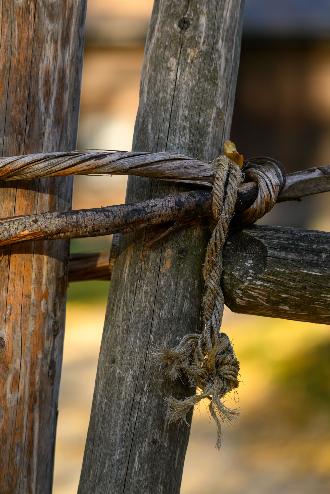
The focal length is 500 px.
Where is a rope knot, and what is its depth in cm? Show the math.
Position in the image: (213, 343)
Edges: (186, 420), (251, 159)
Apparent span = √((251 - 186)² + (420 - 159)²) = 269 px
Real span ≈ 25.0 cm
Depth = focal length · real span / apparent span = 500 · 25.0 / 269 = 46.5 cm
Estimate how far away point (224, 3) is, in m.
0.493
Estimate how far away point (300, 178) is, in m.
0.496
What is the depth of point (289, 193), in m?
0.498
